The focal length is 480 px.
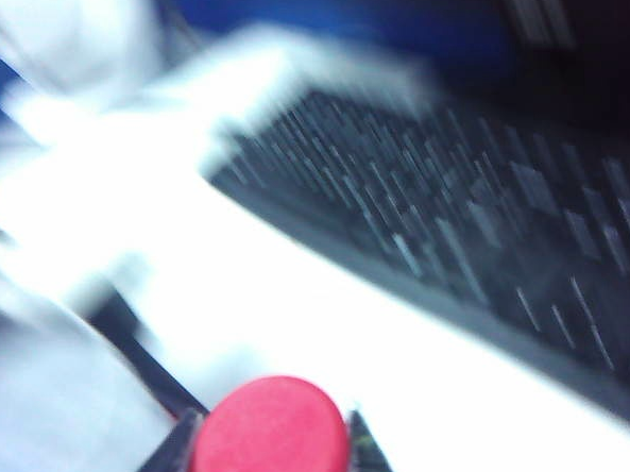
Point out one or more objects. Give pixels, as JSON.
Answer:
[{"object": "cap", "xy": [270, 436]}]

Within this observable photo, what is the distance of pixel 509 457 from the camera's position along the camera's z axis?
0.758ft

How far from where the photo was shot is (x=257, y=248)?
36.6 centimetres

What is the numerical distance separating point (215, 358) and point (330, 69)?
0.35 metres

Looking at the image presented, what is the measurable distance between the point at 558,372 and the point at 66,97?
639 millimetres

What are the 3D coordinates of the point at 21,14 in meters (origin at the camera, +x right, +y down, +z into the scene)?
(-0.293, -0.221, 0.481)

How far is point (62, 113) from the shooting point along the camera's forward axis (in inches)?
23.92

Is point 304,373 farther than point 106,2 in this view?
No

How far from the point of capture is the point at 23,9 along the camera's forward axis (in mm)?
480

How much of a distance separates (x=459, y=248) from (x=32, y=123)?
0.56 m

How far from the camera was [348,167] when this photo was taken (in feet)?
1.20

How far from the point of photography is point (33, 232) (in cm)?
44.0

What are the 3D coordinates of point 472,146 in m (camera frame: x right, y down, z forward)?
(0.110, -0.063, 0.338)

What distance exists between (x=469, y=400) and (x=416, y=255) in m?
0.09

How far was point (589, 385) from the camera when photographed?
23.1 cm

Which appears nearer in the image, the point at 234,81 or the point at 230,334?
the point at 230,334

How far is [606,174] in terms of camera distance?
29.0 cm

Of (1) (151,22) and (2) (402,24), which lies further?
(1) (151,22)
